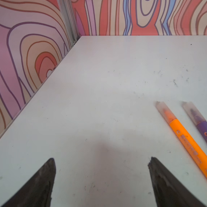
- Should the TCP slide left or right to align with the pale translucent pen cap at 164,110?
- Easy: right.
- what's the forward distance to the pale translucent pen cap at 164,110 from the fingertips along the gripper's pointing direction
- Close to 0.112 meters.
